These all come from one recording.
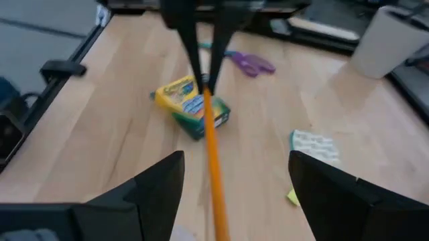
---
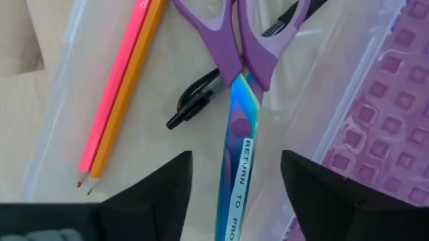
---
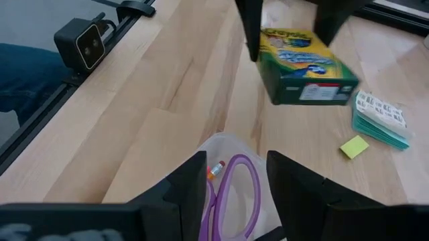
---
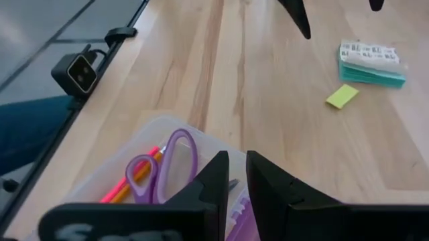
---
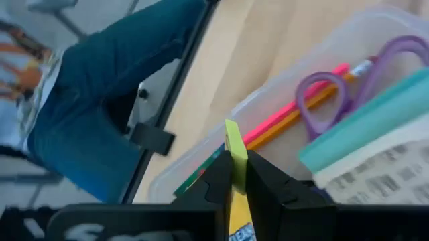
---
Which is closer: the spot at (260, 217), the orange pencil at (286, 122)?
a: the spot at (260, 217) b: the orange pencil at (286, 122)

a

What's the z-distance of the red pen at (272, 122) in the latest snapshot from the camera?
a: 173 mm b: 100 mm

a

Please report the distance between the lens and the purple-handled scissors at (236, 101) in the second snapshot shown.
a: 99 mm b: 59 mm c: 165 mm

a

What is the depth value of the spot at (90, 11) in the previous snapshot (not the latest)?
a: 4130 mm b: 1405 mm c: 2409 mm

c

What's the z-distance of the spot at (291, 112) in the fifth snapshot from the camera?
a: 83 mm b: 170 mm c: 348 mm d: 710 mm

b

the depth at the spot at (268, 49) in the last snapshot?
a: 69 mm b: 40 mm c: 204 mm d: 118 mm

c

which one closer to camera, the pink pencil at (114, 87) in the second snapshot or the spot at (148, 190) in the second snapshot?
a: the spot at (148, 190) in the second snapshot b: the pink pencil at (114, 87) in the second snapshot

a

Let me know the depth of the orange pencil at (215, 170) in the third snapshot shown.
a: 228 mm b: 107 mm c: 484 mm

a

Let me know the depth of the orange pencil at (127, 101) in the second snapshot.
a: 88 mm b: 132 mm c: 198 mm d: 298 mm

b

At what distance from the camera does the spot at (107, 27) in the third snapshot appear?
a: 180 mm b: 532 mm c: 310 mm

c

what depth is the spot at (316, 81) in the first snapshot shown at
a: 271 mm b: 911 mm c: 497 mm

c

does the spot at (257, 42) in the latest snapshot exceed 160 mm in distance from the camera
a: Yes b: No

a

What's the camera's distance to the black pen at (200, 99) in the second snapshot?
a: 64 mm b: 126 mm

b

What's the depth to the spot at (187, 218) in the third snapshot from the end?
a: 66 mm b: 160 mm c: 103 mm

a

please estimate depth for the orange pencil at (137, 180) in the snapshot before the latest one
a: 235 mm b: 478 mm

a

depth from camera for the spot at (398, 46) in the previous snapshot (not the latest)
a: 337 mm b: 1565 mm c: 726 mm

a

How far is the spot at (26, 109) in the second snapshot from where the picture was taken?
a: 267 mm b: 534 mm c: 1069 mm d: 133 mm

d

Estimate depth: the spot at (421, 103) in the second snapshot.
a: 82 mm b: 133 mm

b

